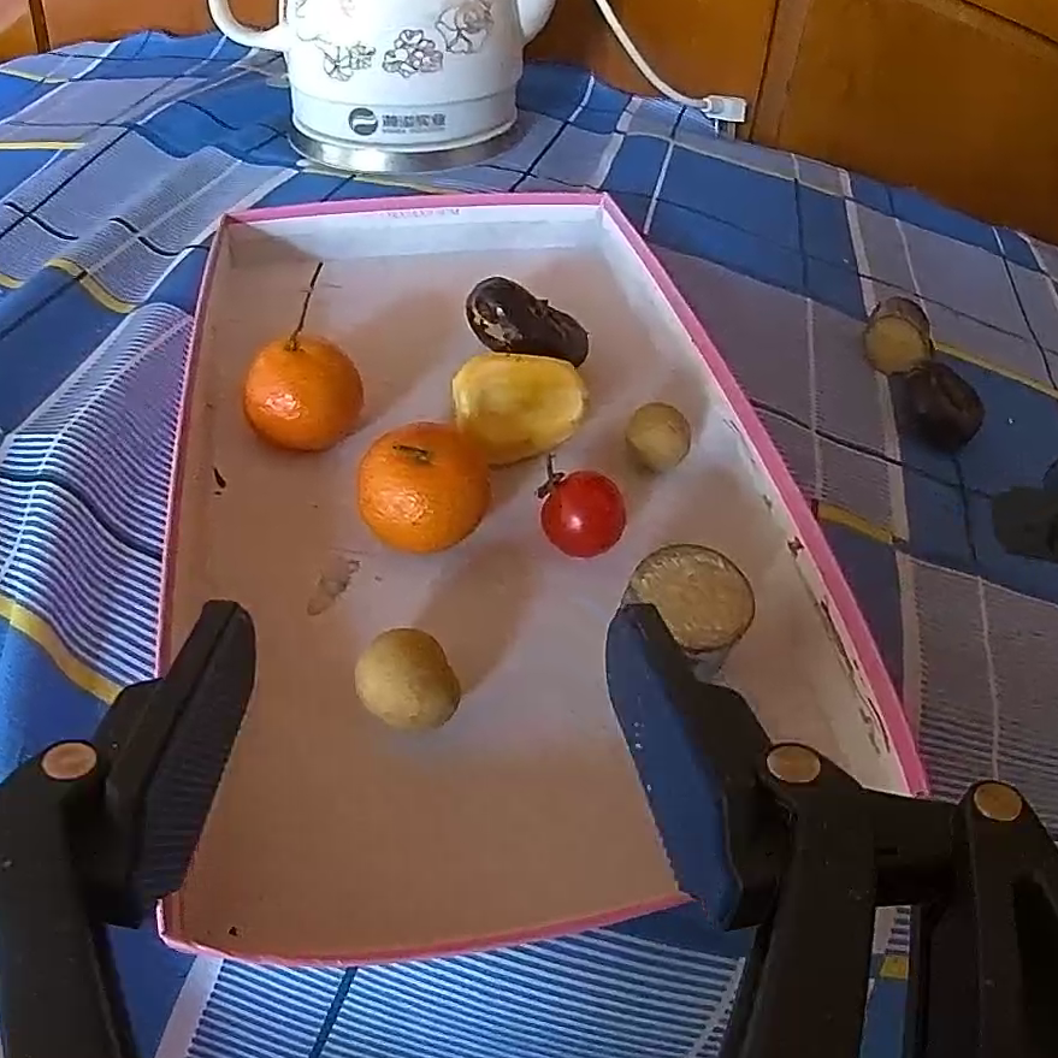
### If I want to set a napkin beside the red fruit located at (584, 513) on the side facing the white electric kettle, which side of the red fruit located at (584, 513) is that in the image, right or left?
left

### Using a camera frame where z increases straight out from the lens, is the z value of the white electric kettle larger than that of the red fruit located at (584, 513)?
yes

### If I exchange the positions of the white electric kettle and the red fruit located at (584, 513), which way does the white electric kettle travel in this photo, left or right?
right

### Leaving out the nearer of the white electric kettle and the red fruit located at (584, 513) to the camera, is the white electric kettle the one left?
yes

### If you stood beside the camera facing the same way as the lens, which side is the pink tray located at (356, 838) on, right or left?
left

